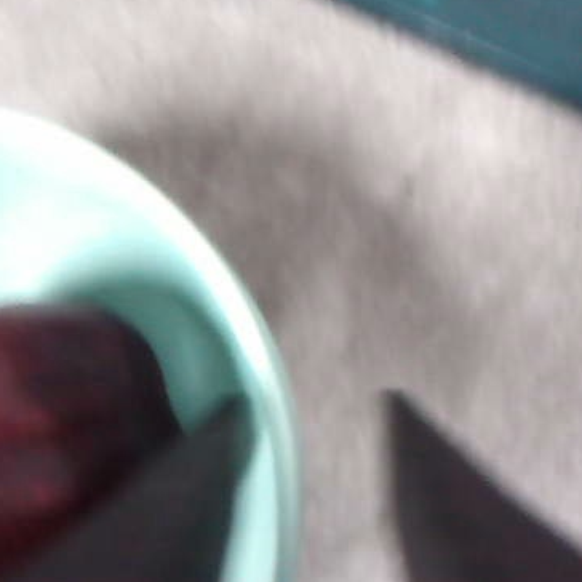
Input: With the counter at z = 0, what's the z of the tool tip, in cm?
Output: 3.2 centimetres
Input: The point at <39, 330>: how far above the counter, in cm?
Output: 4.6 centimetres
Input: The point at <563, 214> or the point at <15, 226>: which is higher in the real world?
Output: The point at <15, 226>
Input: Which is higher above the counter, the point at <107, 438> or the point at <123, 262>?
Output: The point at <107, 438>
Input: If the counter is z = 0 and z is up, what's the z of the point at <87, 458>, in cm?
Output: 5.2 centimetres
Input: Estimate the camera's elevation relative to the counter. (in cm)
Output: 15.4 centimetres
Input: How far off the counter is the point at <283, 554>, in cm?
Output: 3.9 centimetres
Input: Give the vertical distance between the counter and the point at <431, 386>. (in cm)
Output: 0.0 centimetres
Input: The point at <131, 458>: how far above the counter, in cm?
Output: 4.3 centimetres
